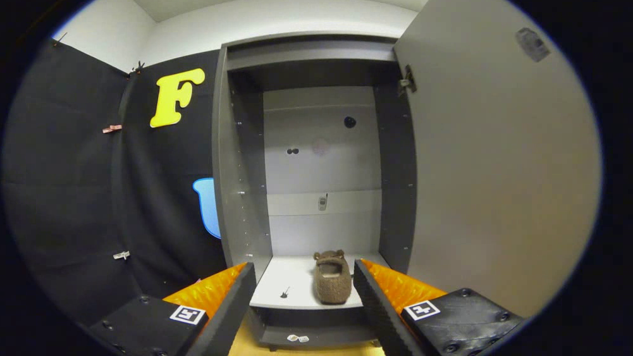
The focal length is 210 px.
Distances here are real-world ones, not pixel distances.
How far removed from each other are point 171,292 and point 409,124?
1311 mm

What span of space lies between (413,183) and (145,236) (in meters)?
1.11

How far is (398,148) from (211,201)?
73.2 centimetres

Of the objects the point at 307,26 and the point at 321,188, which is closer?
the point at 321,188

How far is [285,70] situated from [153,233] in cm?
96.3

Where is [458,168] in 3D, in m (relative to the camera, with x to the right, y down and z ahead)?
(0.203, -0.015, 0.247)

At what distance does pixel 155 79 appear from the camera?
2.345 feet

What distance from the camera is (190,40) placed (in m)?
0.74

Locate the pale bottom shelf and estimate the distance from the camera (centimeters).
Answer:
[286,276], 49.6 centimeters

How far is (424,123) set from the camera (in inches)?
12.83

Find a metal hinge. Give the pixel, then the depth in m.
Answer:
[407, 81], 0.342 m

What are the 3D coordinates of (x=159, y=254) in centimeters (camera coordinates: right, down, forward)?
(-75.7, 43.3, 72.7)

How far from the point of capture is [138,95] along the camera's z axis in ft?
2.31

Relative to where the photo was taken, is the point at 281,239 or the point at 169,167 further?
the point at 169,167

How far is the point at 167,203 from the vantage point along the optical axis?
0.75m

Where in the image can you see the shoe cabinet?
(311, 193)

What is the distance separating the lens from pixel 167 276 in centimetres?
73.3

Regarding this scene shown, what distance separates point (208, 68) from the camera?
745mm

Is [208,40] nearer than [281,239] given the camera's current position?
No

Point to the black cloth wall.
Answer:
[85, 207]

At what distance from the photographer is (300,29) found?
793 millimetres
